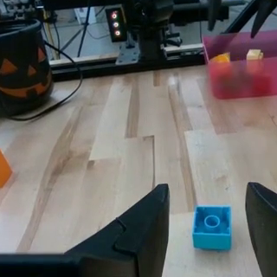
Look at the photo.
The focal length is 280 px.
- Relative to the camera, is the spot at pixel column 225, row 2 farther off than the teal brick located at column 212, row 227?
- Yes
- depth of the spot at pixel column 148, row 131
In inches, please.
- Close to 16.5 in.
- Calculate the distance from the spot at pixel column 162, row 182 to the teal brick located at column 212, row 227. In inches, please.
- Just about 4.0 in.
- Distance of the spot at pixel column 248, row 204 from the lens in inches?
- Maybe 3.8 in.
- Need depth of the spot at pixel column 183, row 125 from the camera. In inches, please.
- 16.5 in or so.
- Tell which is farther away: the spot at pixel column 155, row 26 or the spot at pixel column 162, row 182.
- My answer is the spot at pixel column 155, row 26.
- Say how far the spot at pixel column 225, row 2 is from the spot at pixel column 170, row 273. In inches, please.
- approx 40.3 in
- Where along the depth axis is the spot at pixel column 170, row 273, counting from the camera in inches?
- Depth: 8.8 in.
